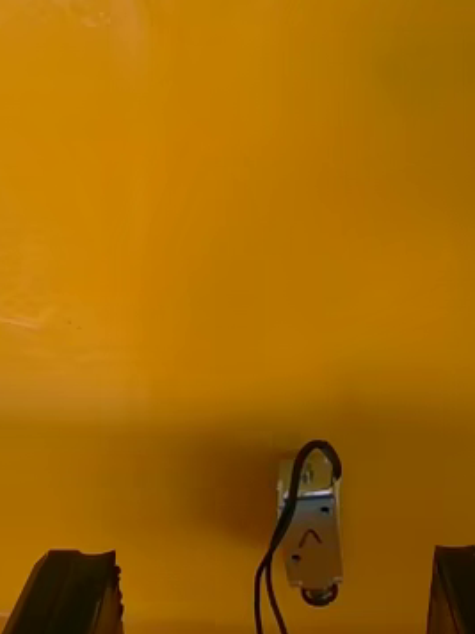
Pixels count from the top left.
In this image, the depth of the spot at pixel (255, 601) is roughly 0.15 metres.
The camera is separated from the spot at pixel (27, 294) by 0.12 metres.
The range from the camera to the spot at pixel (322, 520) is 0.12 metres.
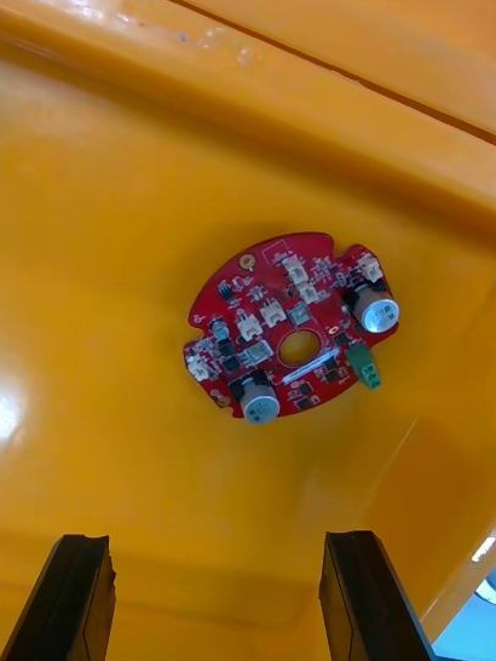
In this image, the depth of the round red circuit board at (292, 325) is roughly 0.20 metres.
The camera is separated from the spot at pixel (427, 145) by 0.13 metres.
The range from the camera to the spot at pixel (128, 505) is 0.25 metres.
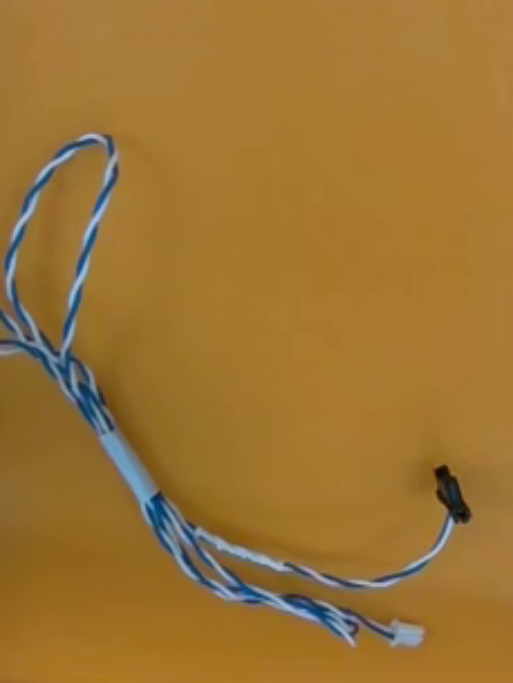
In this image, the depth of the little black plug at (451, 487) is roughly 0.21 metres.
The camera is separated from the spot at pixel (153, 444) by 0.22 metres.
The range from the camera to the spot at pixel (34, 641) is 0.25 metres.
